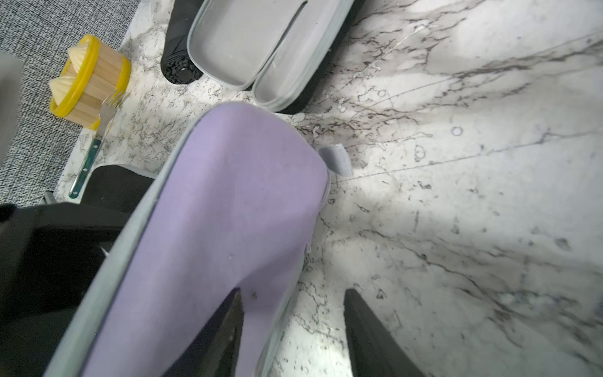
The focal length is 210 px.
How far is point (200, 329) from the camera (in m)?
0.078
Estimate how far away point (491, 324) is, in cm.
10.1
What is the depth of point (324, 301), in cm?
14.0
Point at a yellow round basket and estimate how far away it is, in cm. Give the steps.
Pixel: (103, 73)
Endpoints: (67, 119), (113, 49)
Size in pixels = sqrt((113 - 67)^2 + (119 - 49)^2) = 84 px
Physical size ≈ 15.4 cm
Depth = focal length * physical size / size in pixels = 210 * 15.4 / 84 = 38.5 cm
